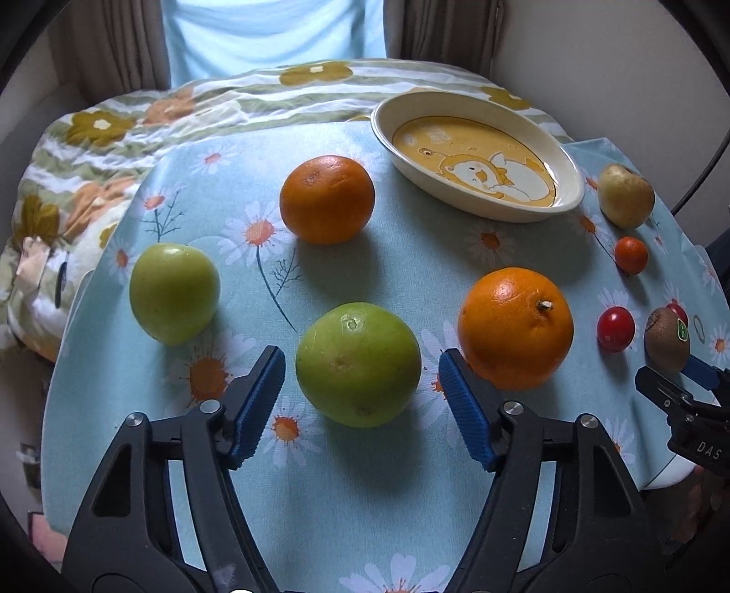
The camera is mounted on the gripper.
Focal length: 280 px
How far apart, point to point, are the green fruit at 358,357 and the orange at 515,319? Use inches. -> 2.6
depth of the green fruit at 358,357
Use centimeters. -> 9.2
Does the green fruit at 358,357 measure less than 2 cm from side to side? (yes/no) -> No
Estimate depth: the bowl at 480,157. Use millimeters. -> 228
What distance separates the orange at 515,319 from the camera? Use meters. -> 0.102
